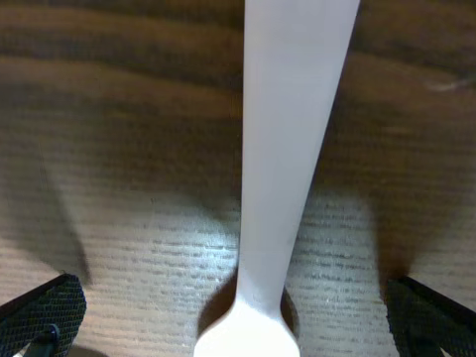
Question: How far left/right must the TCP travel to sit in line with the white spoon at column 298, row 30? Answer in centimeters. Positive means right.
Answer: 1.5

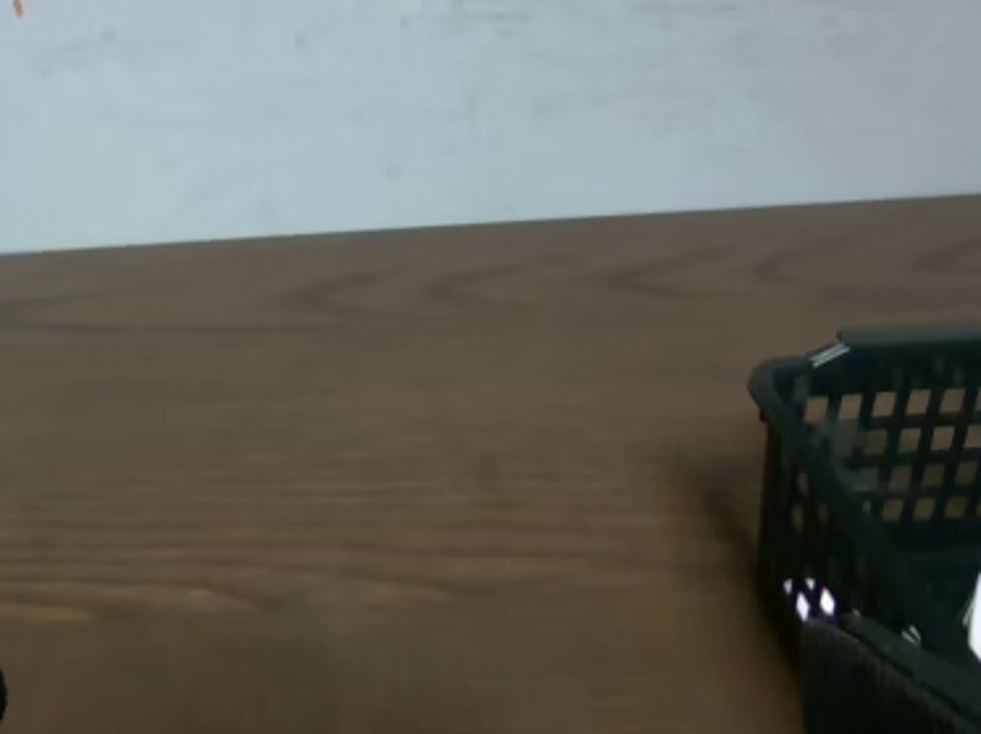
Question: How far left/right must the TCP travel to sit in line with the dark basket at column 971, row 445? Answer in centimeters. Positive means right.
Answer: 20.9

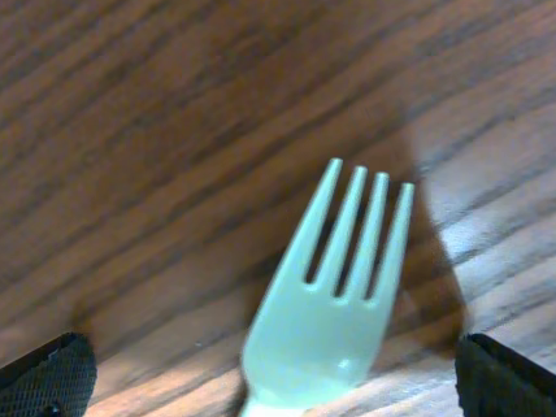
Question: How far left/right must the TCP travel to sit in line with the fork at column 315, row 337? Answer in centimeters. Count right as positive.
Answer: 1.1

